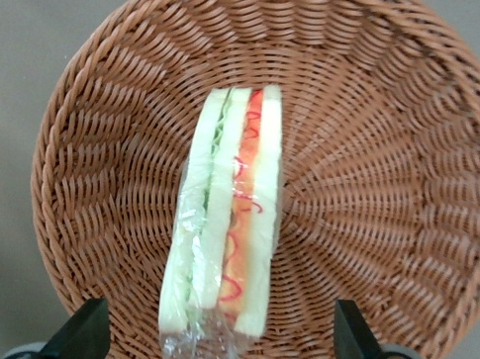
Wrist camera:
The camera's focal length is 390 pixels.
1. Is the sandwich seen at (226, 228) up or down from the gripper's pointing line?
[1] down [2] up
[2] up
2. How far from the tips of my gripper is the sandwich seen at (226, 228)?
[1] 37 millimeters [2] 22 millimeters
[1] 37 millimeters
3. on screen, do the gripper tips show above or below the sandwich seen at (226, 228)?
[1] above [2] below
[2] below
